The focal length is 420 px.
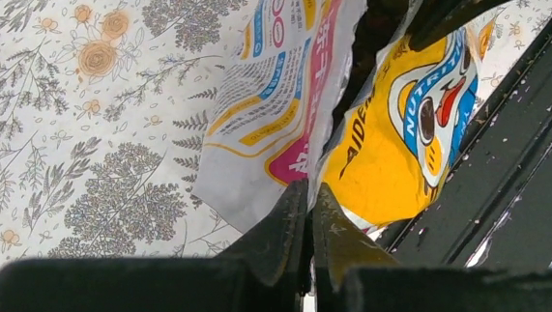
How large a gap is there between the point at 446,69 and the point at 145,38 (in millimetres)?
344

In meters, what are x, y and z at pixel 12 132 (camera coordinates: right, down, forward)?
(-0.264, -0.024, 0.441)

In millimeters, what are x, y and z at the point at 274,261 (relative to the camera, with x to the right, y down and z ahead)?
(0, 20, 79)

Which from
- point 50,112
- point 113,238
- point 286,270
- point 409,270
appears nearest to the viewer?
point 409,270

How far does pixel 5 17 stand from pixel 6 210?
20.6cm

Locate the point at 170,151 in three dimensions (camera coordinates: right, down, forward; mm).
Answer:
(-102, -5, 421)

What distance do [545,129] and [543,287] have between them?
431mm

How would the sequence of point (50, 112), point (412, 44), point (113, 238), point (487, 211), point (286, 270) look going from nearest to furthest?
1. point (286, 270)
2. point (412, 44)
3. point (487, 211)
4. point (113, 238)
5. point (50, 112)

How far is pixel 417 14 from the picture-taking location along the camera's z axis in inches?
5.49

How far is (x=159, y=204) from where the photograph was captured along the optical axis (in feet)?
1.354

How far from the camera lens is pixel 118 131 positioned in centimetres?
43.0

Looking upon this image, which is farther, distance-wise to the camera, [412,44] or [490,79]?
[490,79]

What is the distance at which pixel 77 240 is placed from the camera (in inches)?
16.36

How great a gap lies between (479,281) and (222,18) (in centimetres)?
44.1

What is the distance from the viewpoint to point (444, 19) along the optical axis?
12.8 cm

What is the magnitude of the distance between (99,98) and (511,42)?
0.428 m

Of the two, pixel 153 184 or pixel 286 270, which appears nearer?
pixel 286 270

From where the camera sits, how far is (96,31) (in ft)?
1.480

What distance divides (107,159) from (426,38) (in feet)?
1.187

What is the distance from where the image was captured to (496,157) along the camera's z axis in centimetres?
38.5

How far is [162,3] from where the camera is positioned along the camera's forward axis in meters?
0.449

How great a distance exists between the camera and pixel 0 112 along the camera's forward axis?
1.464 feet
